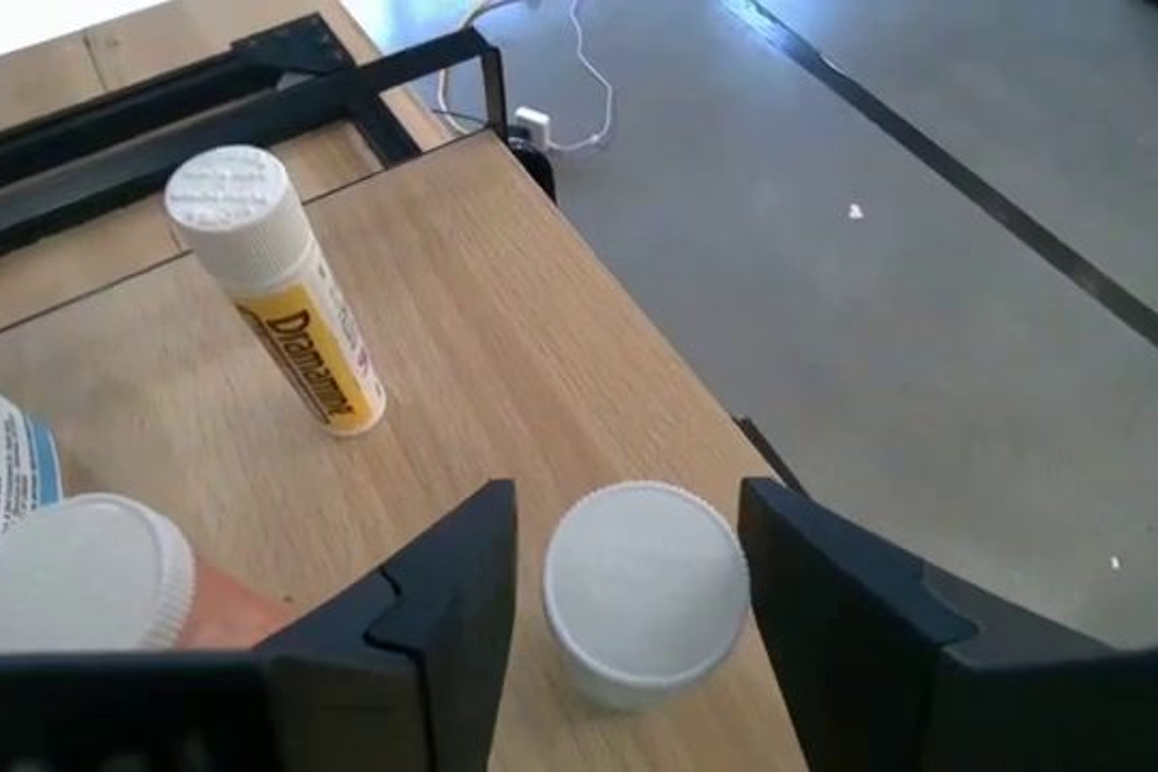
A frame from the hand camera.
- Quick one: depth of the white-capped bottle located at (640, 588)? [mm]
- 86 mm
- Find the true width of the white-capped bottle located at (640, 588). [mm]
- 26 mm
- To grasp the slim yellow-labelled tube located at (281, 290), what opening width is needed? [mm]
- 17 mm
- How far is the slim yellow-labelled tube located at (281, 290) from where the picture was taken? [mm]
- 114 mm
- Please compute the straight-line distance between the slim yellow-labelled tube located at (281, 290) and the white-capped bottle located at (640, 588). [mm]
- 75 mm
